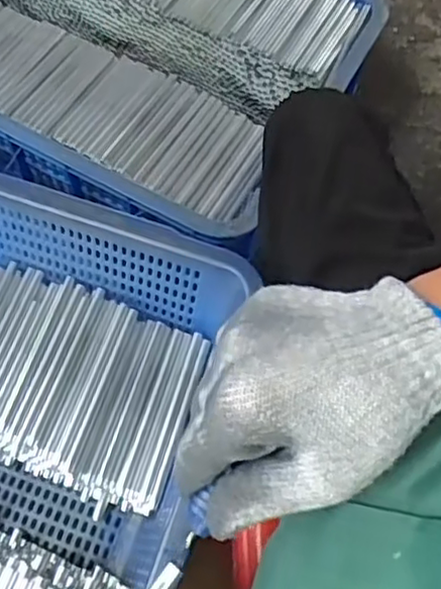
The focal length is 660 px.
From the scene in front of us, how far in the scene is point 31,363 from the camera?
22.69 inches

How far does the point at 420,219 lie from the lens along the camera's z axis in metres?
0.48

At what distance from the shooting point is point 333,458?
26.6cm

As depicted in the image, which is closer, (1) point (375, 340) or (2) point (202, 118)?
(1) point (375, 340)

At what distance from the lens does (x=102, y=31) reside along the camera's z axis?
90.7cm

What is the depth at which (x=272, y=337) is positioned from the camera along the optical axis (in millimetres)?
279

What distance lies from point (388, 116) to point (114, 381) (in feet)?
2.39

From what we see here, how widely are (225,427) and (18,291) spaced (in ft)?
1.28

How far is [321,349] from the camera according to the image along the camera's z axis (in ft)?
0.89

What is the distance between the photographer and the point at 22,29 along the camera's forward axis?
0.79 m

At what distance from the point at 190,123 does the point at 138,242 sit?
273 millimetres

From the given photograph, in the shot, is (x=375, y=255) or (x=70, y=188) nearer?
(x=375, y=255)

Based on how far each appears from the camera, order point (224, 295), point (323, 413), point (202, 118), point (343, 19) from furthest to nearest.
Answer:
point (343, 19) → point (202, 118) → point (224, 295) → point (323, 413)

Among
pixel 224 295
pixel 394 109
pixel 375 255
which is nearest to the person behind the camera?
pixel 375 255

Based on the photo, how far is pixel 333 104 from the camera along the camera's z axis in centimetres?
53.1

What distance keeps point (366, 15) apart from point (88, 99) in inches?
14.57

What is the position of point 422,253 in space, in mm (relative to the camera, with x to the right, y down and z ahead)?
(141, -30, 471)

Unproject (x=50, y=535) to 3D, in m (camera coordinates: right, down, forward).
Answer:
(-0.140, 0.197, 0.551)

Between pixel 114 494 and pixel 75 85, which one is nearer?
pixel 114 494

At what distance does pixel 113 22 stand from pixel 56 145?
267 millimetres

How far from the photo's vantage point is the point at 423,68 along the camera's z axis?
1125 millimetres

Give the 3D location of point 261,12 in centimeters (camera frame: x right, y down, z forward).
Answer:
(5.4, -36.5, 83.2)

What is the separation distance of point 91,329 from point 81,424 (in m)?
0.08
